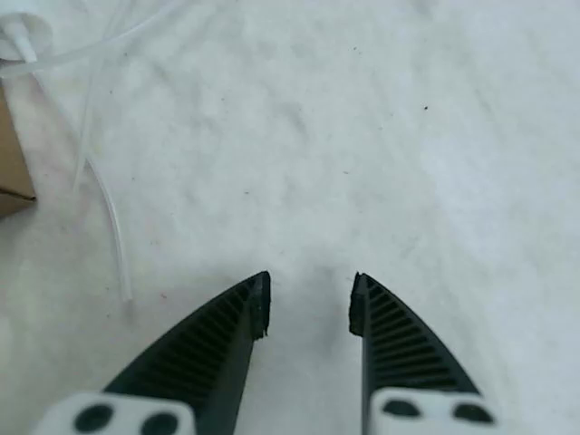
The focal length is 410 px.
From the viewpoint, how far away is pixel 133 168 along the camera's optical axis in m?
0.191

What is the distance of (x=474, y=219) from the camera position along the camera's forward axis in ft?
0.638

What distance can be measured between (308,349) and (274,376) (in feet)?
0.063

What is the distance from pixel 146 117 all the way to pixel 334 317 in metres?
0.129

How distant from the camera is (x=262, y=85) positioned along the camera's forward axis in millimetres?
201

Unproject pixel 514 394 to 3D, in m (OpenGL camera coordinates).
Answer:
(0.097, -0.079, -0.183)

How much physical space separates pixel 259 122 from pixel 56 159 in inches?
3.75

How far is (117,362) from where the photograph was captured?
0.580 feet

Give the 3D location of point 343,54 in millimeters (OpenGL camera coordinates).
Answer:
(23, 82, -205)

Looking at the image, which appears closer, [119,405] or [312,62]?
[119,405]

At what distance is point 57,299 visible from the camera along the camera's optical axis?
7.10 inches

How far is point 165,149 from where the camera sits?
7.61 inches

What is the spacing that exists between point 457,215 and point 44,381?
195mm

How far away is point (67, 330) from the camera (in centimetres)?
17.8

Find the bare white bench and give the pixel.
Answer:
[408,136]

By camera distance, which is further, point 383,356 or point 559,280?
point 559,280

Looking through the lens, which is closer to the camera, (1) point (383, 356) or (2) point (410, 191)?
(1) point (383, 356)

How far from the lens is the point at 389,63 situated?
0.675 ft
